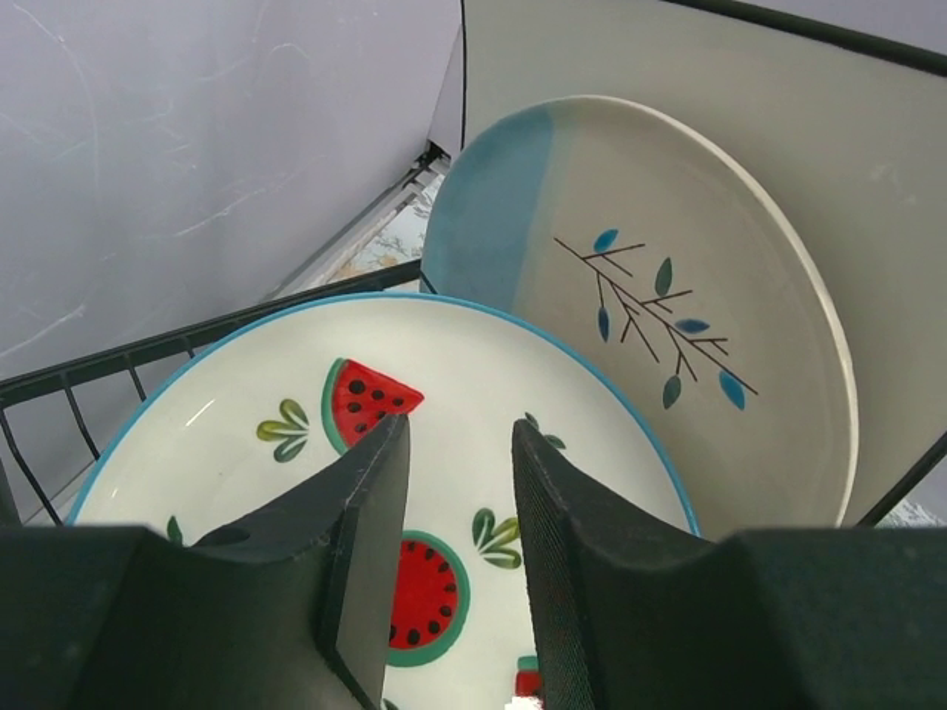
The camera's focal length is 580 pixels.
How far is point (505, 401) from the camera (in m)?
0.231
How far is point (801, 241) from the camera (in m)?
0.147
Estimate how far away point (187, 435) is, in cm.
20.6
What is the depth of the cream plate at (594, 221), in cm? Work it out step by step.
True size ≈ 17.1 cm
Opposite edges: (482, 133), (854, 469)
Size in pixels = √((854 - 482)² + (469 - 133)²) = 501 px
Depth = focal length · true size / size in pixels = 580 · 17.1 / 501 = 19.8 cm
